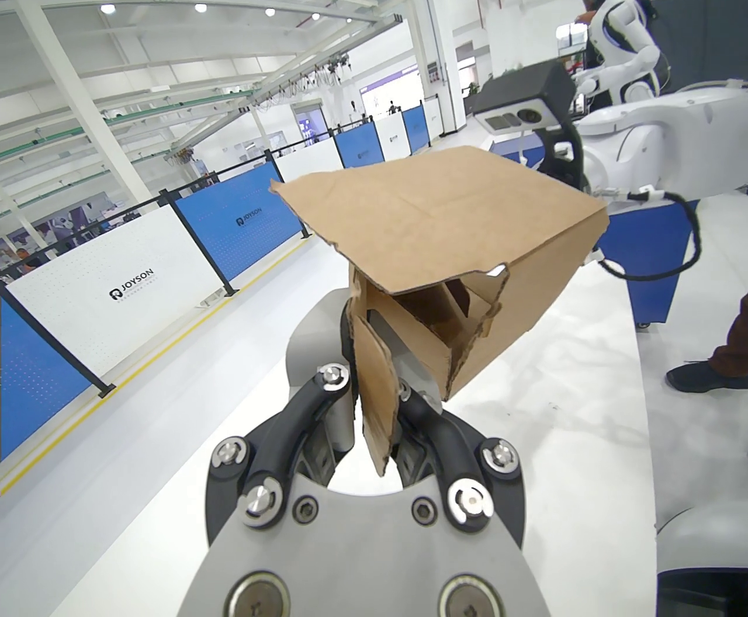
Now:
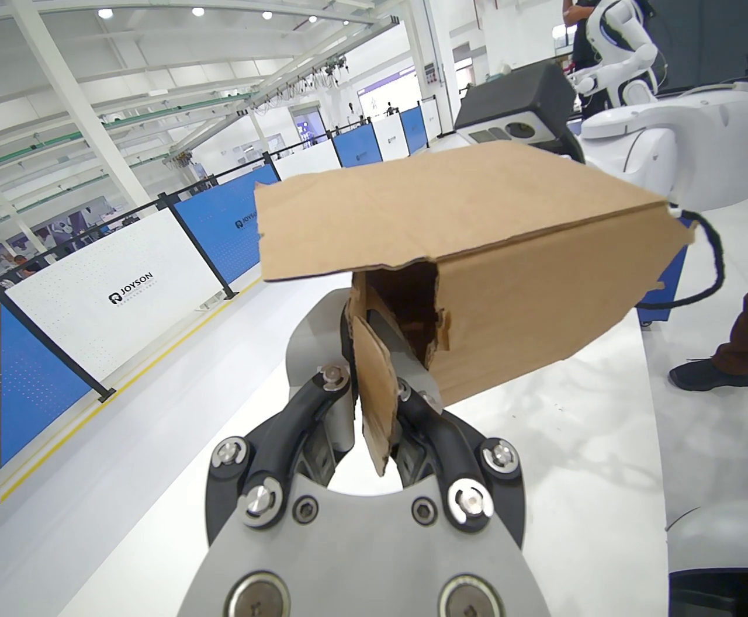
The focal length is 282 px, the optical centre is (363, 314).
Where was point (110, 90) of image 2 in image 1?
[112, 85]
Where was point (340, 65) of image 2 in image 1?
[343, 63]
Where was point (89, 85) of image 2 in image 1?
[90, 80]
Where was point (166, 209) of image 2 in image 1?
[167, 205]
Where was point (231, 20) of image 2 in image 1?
[234, 17]
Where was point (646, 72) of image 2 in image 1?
[648, 74]
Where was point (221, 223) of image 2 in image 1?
[222, 220]
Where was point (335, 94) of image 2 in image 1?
[337, 92]
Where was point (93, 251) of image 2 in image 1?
[94, 247]
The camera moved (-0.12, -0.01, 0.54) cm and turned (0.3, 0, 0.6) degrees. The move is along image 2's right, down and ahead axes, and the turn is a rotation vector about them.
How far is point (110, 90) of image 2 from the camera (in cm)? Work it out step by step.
Match in image 1: (112, 85)
Lens distortion: too large to triangulate
Estimated depth: about 382.3 cm
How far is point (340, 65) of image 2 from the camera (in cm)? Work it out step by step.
Match in image 1: (343, 63)
Lens distortion: too large to triangulate
Estimated depth: about 548.0 cm
